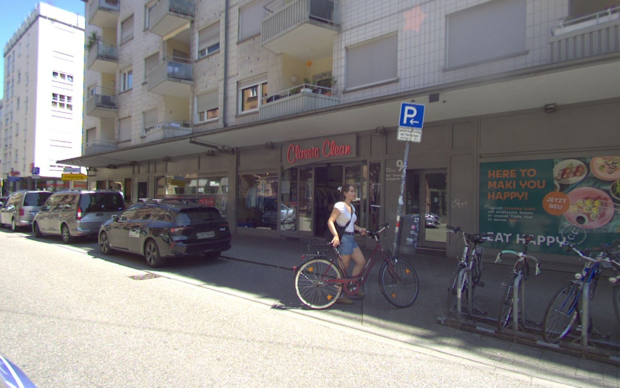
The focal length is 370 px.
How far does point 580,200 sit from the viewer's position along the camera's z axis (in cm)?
739

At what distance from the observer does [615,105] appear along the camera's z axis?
711 centimetres

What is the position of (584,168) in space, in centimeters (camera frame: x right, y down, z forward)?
(547, -49, 735)

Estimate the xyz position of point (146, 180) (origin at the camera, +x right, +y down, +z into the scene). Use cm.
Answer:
(-875, -68, 1946)

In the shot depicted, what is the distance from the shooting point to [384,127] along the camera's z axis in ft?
33.6

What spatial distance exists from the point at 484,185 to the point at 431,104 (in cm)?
328

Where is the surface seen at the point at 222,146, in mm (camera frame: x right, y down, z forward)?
(-3437, -1802, 14262)

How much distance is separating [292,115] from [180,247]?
4.34 meters

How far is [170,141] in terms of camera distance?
45.7 ft

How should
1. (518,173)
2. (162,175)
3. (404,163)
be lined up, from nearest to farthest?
(518,173) → (404,163) → (162,175)

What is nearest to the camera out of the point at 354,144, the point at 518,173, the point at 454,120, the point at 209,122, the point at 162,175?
the point at 518,173

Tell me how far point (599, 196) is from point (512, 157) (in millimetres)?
1717

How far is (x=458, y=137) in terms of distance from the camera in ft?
29.5

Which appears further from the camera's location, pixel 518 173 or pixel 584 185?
pixel 518 173

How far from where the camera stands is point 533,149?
796cm

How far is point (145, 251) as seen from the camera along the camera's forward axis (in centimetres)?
838

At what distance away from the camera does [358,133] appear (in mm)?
10825

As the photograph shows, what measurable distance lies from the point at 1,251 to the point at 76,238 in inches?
75.9

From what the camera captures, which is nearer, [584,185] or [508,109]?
[584,185]

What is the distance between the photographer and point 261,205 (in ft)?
45.1

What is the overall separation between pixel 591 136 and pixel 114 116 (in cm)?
2258

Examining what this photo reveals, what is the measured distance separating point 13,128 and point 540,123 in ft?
164

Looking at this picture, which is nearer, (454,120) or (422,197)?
(454,120)
